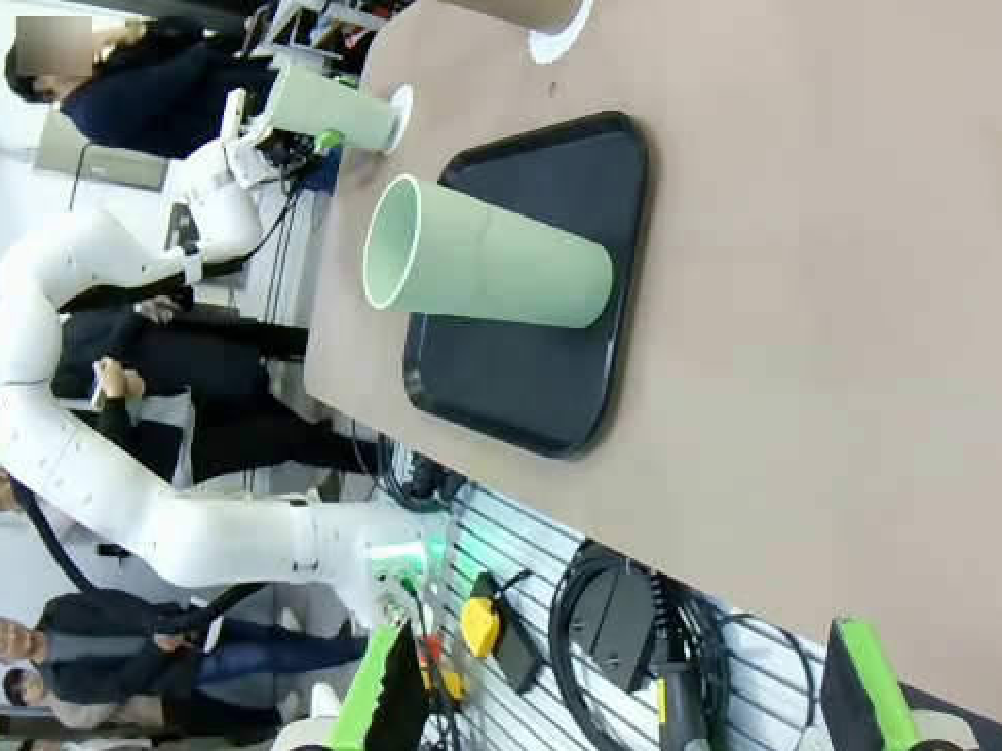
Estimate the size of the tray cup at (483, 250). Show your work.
Actual size ≈ 17.2 cm
Opposite edges: (367, 239), (610, 264)
Apparent size = √((610 − 367)² + (264 − 239)²) = 244 px
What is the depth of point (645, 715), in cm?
67.8
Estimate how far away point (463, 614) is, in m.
0.937
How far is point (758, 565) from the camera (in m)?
0.412
